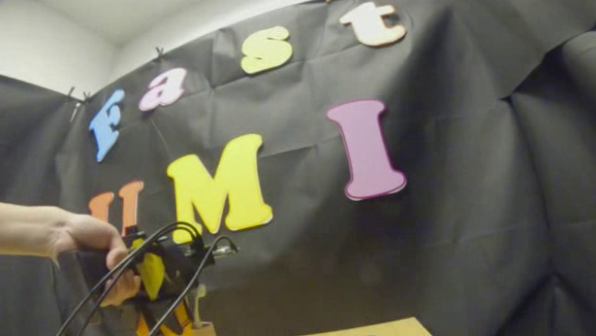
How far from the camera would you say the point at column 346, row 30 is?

About 105.9 cm

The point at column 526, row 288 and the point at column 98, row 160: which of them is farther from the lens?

The point at column 98, row 160

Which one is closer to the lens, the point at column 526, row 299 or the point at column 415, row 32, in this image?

The point at column 526, row 299

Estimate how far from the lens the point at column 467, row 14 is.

About 83.7 cm

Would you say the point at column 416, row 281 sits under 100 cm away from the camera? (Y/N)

Y

